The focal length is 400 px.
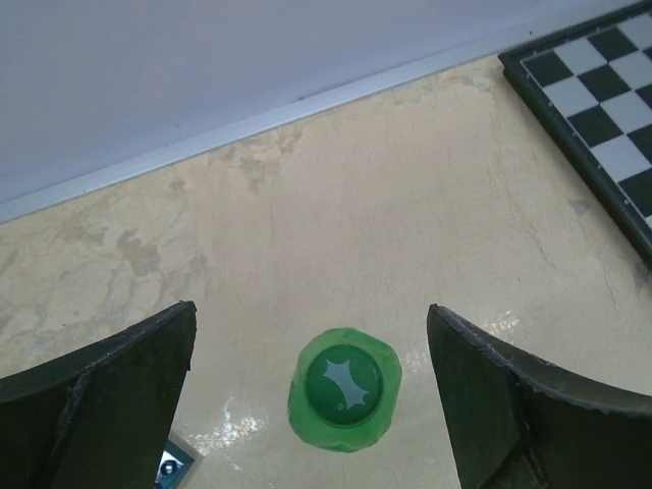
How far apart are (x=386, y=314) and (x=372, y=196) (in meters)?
0.10

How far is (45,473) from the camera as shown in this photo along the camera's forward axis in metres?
0.07

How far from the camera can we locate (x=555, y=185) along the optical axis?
343mm

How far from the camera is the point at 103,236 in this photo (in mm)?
346

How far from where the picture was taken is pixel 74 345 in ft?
1.03

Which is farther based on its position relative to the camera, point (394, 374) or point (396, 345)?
point (396, 345)

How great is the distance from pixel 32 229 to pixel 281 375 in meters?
0.26

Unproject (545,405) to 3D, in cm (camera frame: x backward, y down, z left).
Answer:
(-6.9, 2.8, -3.7)

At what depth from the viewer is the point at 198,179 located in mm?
362

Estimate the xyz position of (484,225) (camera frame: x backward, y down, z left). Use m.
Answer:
(-0.334, -0.019, -0.128)

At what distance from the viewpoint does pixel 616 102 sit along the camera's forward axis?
348 millimetres

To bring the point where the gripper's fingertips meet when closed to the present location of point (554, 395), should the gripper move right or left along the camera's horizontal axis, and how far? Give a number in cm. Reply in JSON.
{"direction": "right", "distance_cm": 4.8}

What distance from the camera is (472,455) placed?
0.10 metres

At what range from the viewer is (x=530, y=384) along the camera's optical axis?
78 millimetres

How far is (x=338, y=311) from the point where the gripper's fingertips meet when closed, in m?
0.17

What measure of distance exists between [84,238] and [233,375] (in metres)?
0.18

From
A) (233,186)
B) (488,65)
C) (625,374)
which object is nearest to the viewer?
(625,374)

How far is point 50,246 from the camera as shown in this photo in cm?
34.5

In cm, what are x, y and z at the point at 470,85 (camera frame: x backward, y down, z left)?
(-38.6, -15.9, -13.5)

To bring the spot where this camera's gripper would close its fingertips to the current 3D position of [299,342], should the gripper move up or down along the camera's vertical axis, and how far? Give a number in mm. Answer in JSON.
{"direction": "down", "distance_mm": 49}

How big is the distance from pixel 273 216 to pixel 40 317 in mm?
208

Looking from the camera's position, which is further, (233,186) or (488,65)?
(488,65)

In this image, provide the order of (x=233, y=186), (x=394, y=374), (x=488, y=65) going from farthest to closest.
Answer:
(x=488, y=65) → (x=233, y=186) → (x=394, y=374)

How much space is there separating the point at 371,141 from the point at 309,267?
134 millimetres

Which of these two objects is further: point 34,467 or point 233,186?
point 233,186

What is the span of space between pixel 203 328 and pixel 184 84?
207 mm

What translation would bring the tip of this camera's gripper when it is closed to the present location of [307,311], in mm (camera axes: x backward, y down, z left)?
(-167, 26, 12)
